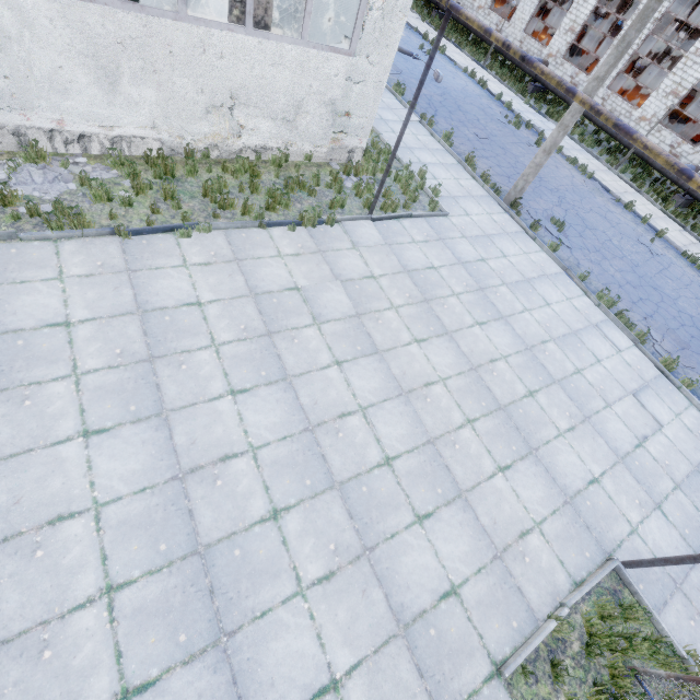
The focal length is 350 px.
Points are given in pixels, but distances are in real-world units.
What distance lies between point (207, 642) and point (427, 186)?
41.7 feet

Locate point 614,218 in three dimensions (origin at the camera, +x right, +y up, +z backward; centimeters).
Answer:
(1173, 585, -1554)

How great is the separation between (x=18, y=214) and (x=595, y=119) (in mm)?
28325

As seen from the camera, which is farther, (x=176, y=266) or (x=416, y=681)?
(x=176, y=266)

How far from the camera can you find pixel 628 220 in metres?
15.9

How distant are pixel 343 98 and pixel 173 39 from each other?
4.25 metres

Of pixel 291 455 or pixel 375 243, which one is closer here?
pixel 291 455

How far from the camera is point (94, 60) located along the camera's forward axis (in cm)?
678

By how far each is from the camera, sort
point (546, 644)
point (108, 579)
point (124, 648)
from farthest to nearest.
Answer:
point (546, 644) → point (108, 579) → point (124, 648)

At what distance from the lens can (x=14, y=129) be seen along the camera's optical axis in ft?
23.2

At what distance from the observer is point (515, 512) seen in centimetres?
607

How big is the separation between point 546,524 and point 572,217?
12973 millimetres

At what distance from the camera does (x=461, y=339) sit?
8133 millimetres

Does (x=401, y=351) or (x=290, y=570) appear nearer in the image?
(x=290, y=570)

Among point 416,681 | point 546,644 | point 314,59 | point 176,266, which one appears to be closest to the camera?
point 416,681

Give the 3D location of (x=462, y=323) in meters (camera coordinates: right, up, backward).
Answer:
(2.72, 0.65, -8.48)

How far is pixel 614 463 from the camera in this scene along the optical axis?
7.38 meters

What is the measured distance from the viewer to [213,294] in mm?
6777

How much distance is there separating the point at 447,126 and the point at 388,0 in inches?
344

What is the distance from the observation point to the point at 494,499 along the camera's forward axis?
6094 mm

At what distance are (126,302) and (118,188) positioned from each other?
327 cm

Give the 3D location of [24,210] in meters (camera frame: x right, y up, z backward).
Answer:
(-6.12, 2.62, -6.58)

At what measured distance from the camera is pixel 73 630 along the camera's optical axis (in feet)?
12.3
